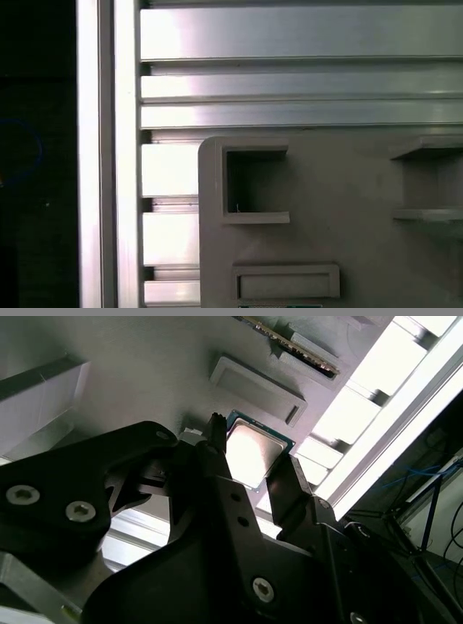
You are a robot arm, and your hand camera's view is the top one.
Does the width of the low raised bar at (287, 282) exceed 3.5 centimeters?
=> no
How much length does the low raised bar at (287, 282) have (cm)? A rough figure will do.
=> A ruler laid along the low raised bar at (287, 282) would read about 6 centimeters.
